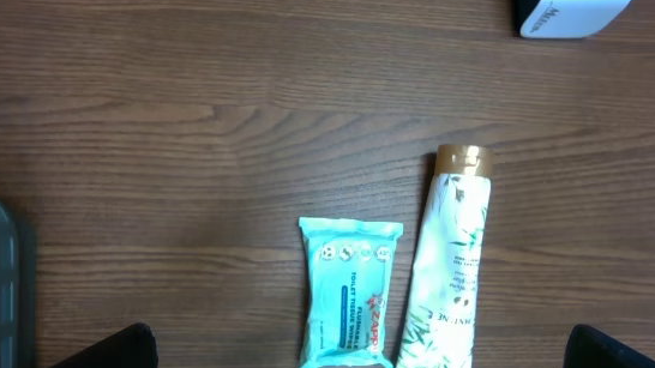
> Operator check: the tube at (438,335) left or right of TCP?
right
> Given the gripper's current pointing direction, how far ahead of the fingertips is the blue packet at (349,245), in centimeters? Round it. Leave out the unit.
20
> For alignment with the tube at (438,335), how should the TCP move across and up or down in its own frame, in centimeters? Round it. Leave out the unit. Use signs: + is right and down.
(7, 16)
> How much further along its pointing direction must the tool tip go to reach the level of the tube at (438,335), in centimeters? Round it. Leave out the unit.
17
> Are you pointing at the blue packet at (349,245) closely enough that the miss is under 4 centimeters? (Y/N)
N
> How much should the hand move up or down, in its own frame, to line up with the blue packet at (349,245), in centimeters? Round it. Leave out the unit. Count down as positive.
10
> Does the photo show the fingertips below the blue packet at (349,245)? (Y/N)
Y
